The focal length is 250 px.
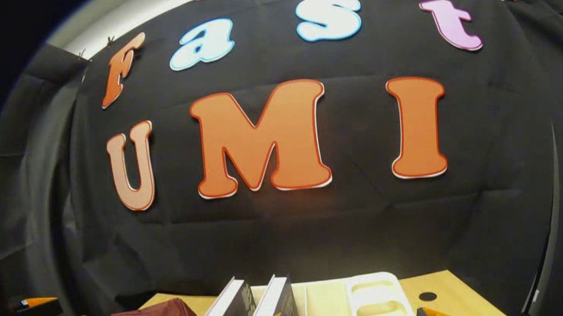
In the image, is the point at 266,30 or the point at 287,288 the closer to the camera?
the point at 287,288

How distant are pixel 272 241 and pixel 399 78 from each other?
65.3cm

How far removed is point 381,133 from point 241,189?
42.0 cm

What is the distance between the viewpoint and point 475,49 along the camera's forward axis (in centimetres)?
59.4

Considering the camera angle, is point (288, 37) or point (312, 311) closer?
point (312, 311)

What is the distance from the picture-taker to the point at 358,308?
0.344 m

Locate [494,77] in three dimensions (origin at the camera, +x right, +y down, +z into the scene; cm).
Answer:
(67.4, -37.9, 57.1)

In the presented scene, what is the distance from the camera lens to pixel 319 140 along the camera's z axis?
25.35 inches

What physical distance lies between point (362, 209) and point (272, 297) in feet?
1.353

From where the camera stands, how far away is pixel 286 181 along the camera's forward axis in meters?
0.656

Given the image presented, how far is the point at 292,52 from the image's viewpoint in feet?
2.186

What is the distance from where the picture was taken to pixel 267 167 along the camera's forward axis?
0.668 meters

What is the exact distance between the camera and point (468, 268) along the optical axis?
58.4cm

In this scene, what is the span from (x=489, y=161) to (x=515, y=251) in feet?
1.407

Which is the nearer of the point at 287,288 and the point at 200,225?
the point at 287,288

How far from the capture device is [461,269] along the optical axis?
1.949 feet

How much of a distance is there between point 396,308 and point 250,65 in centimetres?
77.1

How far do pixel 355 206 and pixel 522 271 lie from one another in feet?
2.627

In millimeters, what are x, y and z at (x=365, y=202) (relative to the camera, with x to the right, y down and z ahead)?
(232, 138, 639)

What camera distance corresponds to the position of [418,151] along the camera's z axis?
607 mm

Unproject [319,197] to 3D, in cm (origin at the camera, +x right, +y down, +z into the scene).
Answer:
(10.4, 12.1, 65.4)
